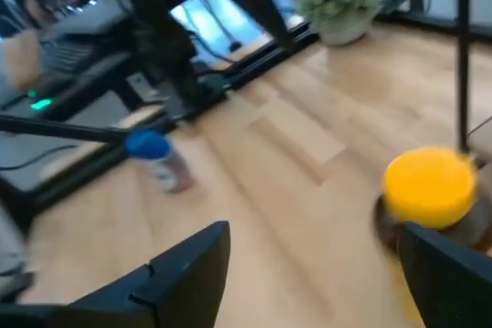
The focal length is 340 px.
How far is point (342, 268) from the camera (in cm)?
31.3
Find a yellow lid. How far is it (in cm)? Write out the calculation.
Position in the image: (429, 181)
Opposite edges: (383, 188), (474, 188)
Span in the image = 474 − 383 = 91 px
Physical span ≈ 4.6 cm
Depth = focal length × physical span ÷ span in the image = 340 × 4.6 ÷ 91 = 17.2 cm
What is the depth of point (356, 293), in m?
0.291
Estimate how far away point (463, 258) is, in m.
0.077
